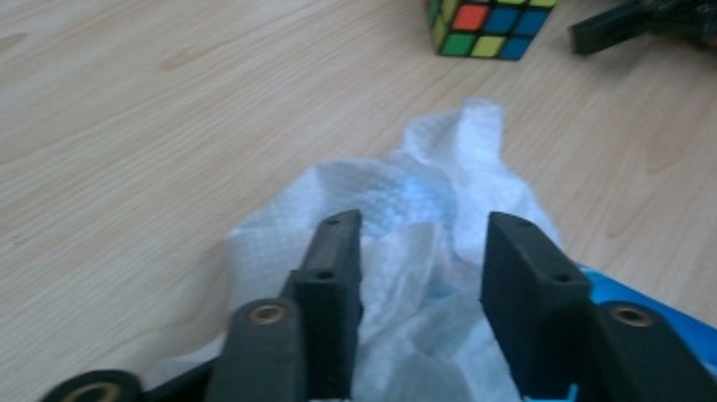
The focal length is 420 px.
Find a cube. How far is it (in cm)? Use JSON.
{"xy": [480, 28], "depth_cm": 23.4}
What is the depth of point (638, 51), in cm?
29.1
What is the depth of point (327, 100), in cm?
22.1
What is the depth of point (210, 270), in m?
0.176
